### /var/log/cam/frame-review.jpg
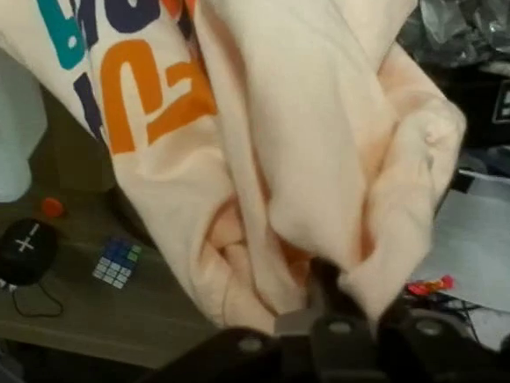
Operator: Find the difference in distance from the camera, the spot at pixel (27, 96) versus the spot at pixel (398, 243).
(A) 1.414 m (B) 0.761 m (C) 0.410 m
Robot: C
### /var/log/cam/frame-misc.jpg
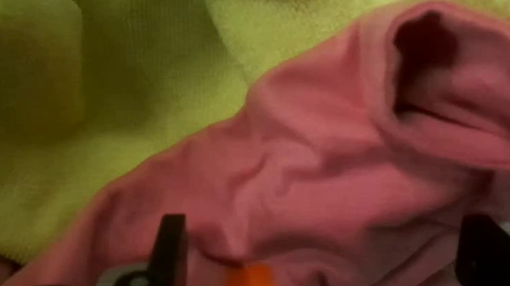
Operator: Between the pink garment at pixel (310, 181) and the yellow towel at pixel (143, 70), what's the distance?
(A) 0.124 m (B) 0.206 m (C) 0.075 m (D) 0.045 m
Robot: C
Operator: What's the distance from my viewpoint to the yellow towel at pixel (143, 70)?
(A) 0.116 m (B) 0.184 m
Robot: B
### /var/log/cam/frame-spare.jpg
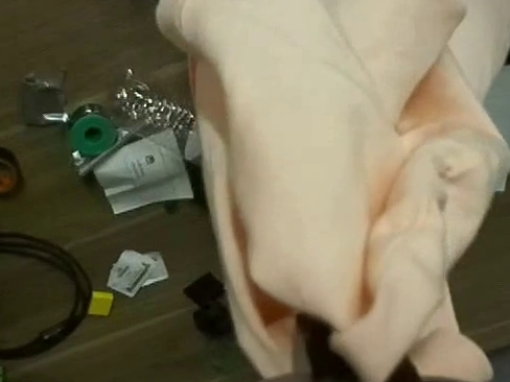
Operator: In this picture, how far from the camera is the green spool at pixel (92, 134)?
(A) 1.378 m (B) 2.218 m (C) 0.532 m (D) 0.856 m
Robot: D
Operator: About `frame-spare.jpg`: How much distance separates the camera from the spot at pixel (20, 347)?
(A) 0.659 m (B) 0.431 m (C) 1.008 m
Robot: C
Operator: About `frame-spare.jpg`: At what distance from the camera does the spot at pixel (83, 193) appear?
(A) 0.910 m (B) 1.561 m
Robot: A
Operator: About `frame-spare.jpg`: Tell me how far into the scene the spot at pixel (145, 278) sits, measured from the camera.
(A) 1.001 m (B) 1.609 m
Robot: A
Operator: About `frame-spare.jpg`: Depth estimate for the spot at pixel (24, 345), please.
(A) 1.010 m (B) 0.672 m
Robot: A
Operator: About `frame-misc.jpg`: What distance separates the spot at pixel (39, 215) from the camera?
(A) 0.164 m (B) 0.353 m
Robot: A
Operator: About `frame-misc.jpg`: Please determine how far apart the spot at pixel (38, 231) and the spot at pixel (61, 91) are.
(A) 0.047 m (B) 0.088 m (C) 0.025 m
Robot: A
